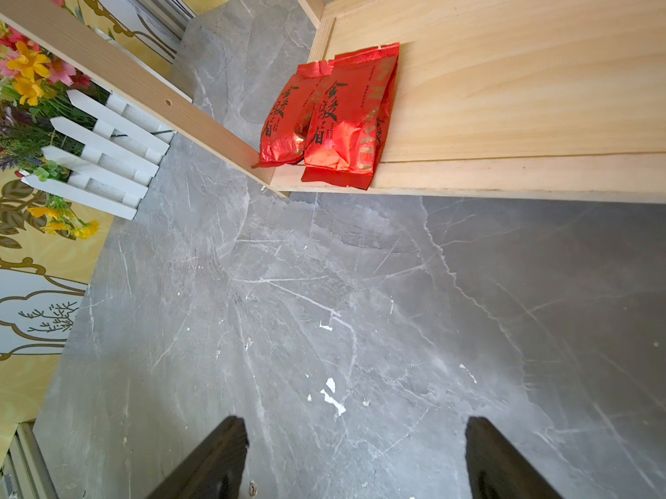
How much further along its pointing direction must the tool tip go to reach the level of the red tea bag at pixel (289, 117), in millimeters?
That'd be 199 millimeters.
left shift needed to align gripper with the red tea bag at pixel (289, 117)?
yes
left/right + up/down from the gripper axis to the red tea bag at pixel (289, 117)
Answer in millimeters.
Move the gripper 50 millimeters to the left and 80 millimeters up.
